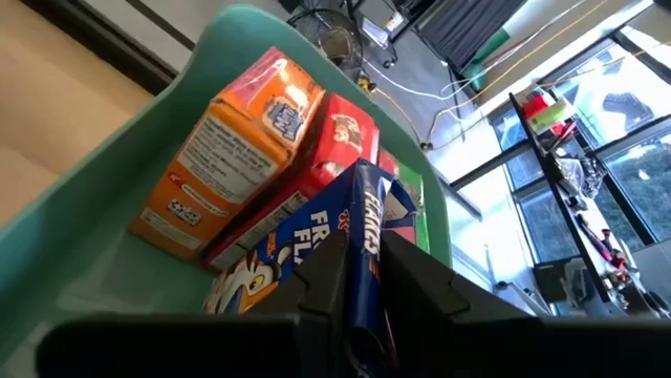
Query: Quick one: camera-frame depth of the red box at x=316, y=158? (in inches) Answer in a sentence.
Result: The red box at x=316, y=158 sits about 6.0 inches away.
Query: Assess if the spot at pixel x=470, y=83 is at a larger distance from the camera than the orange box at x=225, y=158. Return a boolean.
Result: True
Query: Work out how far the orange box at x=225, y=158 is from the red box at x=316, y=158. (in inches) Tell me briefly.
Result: ~1.6 inches
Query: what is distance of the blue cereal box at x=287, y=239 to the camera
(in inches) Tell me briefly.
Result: Approximately 5.3 inches.
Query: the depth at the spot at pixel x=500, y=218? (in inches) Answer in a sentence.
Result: It's 125.1 inches away.
